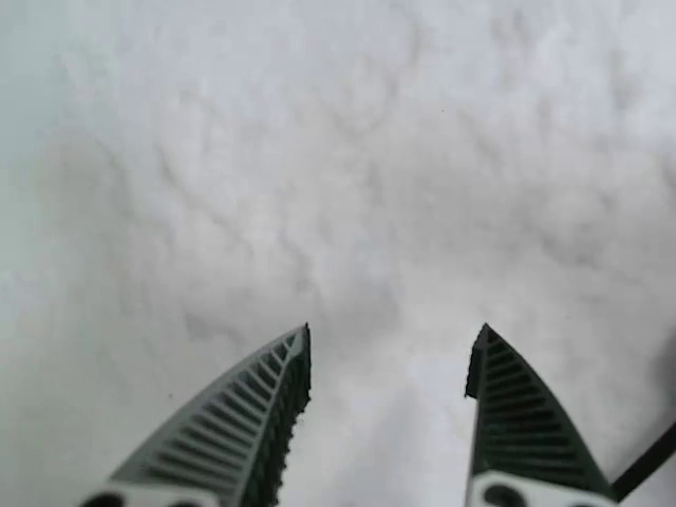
Of point (82,114) and point (506,79), the camera is closer to point (506,79).
The photo places point (162,355) at a depth of 153 millimetres.
A string stretched from point (23,51) to point (628,408) would measure 212 millimetres.
Out of point (628,408) and point (241,402), closest to the camera is point (241,402).
From the viewpoint of this photo, point (23,51) is 155 millimetres away.
Point (101,167) sits 153 millimetres from the camera.
